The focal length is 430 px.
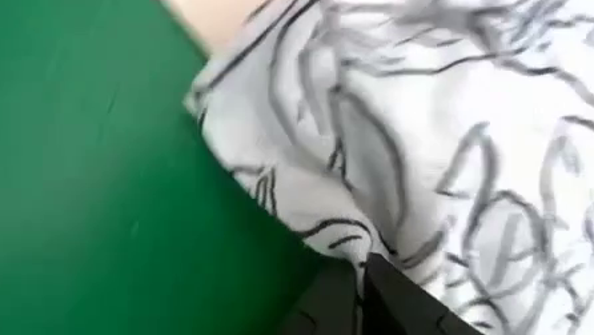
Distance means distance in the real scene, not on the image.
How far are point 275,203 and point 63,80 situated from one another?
6.1 cm

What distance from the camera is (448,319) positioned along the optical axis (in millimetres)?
68

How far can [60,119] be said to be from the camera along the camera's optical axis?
0.11m

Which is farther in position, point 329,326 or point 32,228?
point 32,228

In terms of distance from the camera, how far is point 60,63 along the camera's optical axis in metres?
0.11

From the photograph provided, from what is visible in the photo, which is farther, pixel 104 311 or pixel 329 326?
pixel 104 311

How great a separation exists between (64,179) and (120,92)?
0.03 m

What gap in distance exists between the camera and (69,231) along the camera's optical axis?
4.23 inches

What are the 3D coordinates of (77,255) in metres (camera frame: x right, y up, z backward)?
(-0.055, -0.022, -0.108)

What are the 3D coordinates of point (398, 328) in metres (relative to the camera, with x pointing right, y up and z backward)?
(0.016, -0.025, -0.066)

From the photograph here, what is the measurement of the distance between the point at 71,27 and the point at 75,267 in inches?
2.37

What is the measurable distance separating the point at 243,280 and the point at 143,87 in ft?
0.19

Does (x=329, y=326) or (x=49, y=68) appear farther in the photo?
(x=49, y=68)

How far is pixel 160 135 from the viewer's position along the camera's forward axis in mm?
115

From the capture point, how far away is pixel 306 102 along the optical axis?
0.11m

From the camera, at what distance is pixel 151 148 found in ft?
0.37

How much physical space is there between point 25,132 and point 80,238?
1.13 inches

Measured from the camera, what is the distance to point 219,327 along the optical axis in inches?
4.56

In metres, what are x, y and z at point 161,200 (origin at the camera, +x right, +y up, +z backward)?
(-0.036, -0.009, -0.114)

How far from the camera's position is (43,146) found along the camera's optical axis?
0.351ft

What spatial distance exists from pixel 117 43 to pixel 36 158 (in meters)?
0.04
